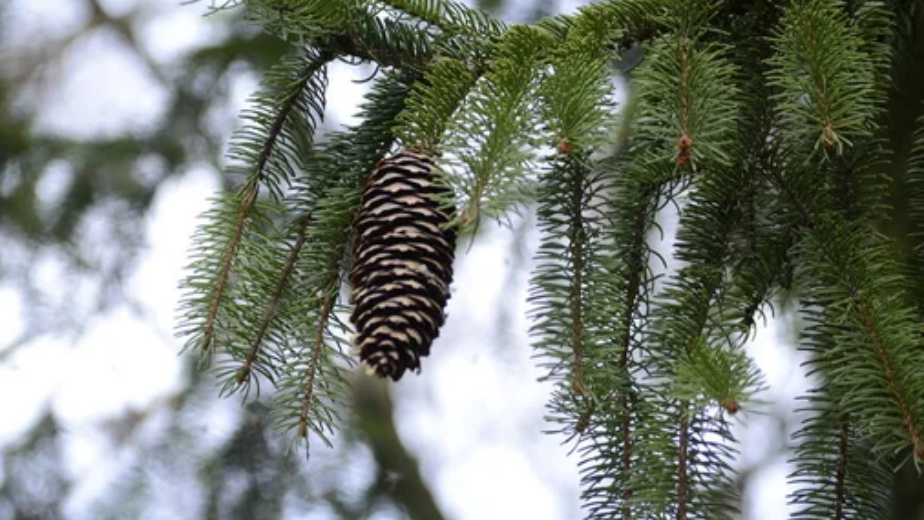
[INFO] the hanging pine cone at pixel (400,263) width, estimated: 0.04 meters
[INFO] the spruce branch at pixel (260,174) end-to-end length: 0.16 meters
[INFO] depth to the spruce branch at pixel (260,174): 0.90 meters
[INFO] the hanging pine cone at pixel (400,263) longest visible dimension: 0.10 meters
